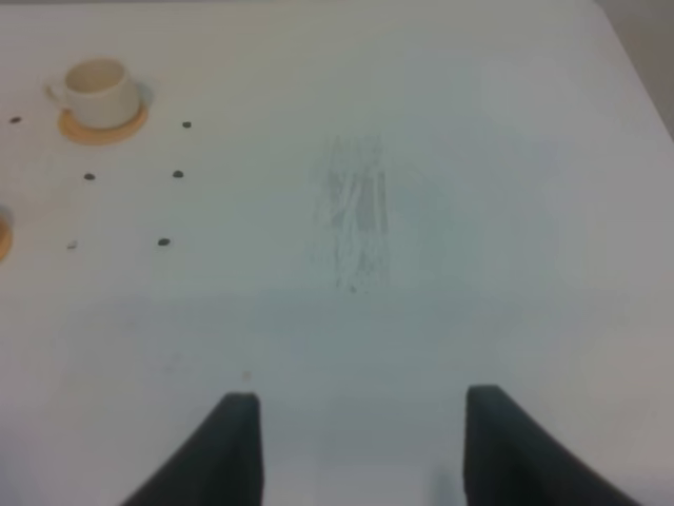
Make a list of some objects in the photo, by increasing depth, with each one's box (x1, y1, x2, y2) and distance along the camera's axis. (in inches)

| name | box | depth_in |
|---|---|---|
| round wooden coaster | [0, 217, 13, 260] | 18.4 |
| beige cup | [45, 58, 140, 129] | 19.9 |
| round wooden coaster | [58, 104, 147, 145] | 21.3 |

